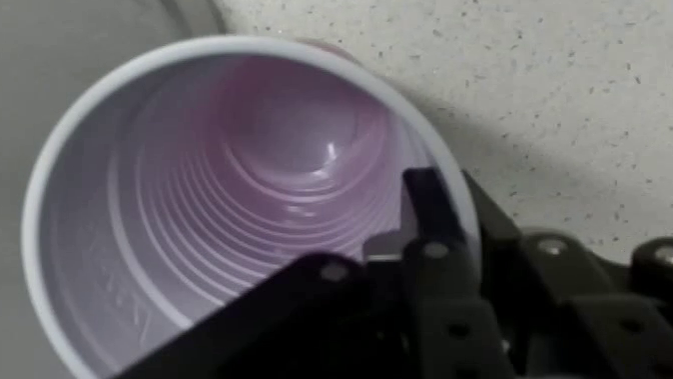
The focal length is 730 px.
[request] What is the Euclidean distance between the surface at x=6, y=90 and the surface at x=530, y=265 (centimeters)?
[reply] 26.3 cm
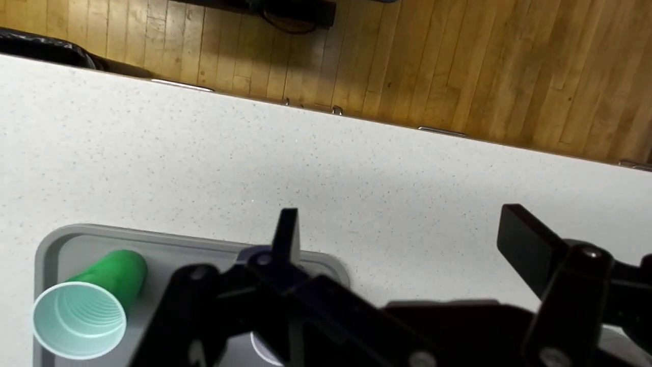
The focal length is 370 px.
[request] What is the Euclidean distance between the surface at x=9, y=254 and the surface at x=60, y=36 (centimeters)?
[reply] 104.7 cm
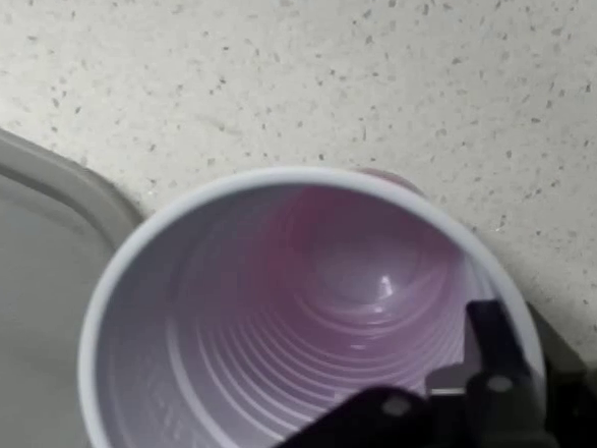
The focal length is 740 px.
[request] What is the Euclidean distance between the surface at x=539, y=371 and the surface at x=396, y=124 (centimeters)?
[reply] 16.0 cm
